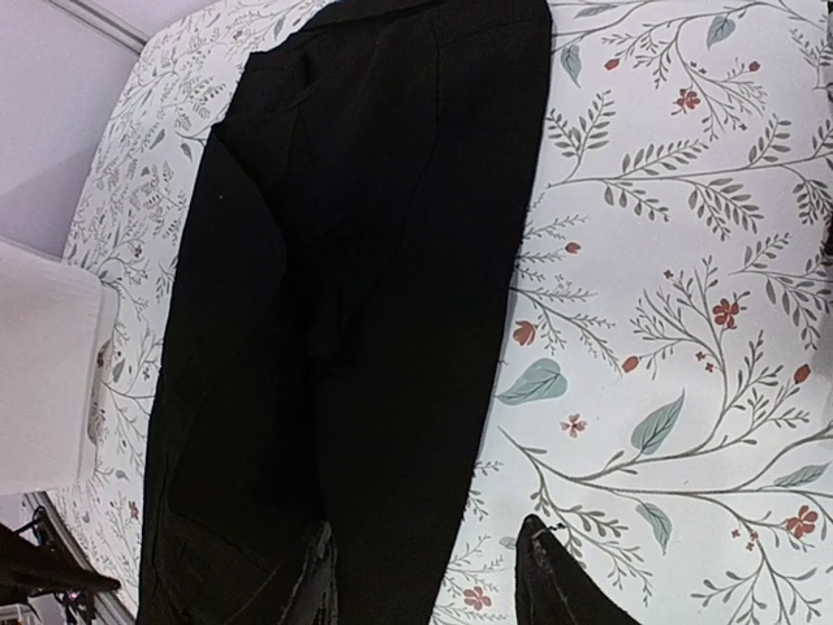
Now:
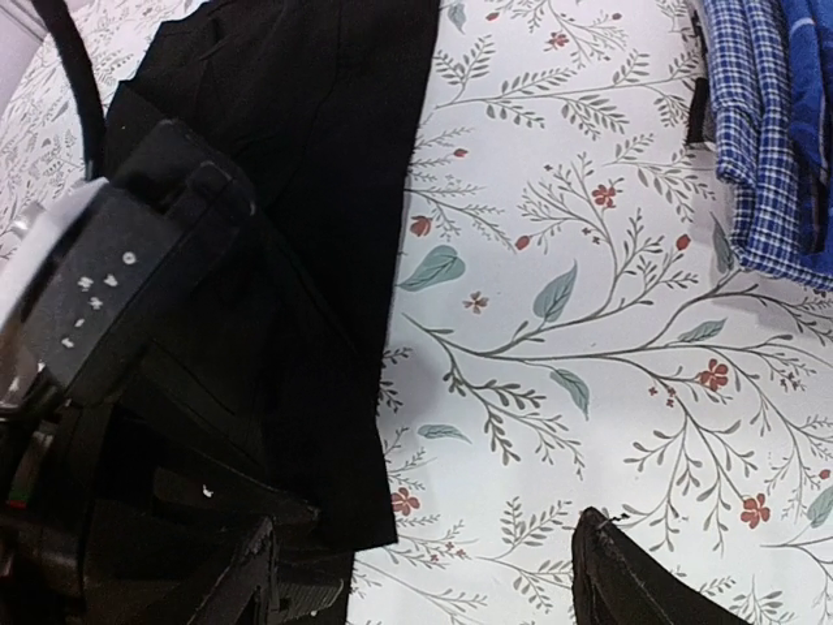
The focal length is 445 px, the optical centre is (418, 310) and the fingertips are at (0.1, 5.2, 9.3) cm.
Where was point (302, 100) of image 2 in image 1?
[399, 168]
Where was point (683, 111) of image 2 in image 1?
[825, 202]
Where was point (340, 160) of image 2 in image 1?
[440, 249]
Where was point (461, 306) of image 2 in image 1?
[558, 427]
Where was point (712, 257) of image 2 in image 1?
[829, 392]
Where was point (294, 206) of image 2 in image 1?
[390, 297]
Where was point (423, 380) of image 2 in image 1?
[511, 495]
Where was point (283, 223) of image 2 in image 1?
[378, 314]
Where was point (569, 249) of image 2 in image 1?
[679, 375]
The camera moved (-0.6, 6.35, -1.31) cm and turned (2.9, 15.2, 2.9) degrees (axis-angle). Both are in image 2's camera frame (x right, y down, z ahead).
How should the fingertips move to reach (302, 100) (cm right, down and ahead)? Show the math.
Same point in image 1: (399, 168)
Lens distortion: too large to triangulate
Depth: about 24.9 cm
Right of the camera: about -7.2 cm
Down from the camera: about -13.0 cm
From the fingertips = (right, down, depth) - fingertips = (-7.2, -13.0, 24.9) - (0.1, 5.2, 9.3) = (-7.3, -18.2, 15.6) cm
If I closed now, would that point be between the fingertips? no
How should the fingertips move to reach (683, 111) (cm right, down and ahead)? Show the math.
Same point in image 1: (825, 202)
Lens distortion: too large to triangulate
Depth: about 20.9 cm
Right of the camera: about 15.4 cm
Down from the camera: about -11.6 cm
From the fingertips = (right, down, depth) - fingertips = (15.4, -11.6, 20.9) - (0.1, 5.2, 9.3) = (15.3, -16.8, 11.6) cm
If I closed now, would that point be between the fingertips? no
